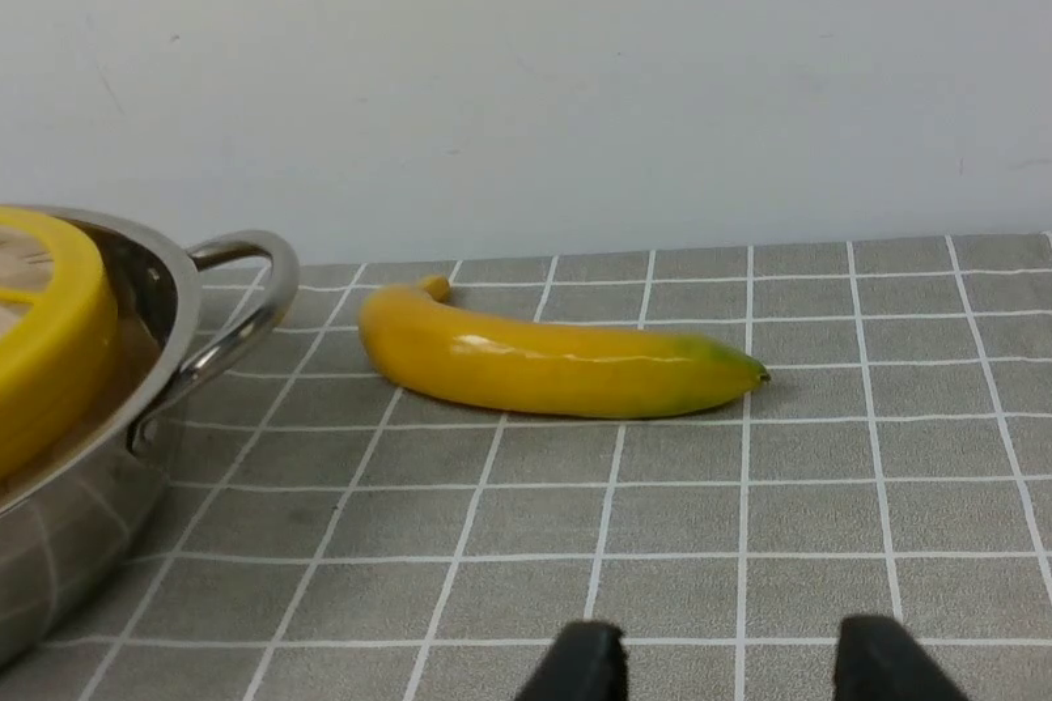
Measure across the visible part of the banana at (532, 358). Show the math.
Actual span ≈ 16.1 cm
Opposite edges: (358, 318), (724, 402)
Span in the image = √((724 - 358)² + (402 - 318)²) = 376 px
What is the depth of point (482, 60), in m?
0.546
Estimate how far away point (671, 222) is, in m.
0.591
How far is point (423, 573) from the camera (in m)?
0.386
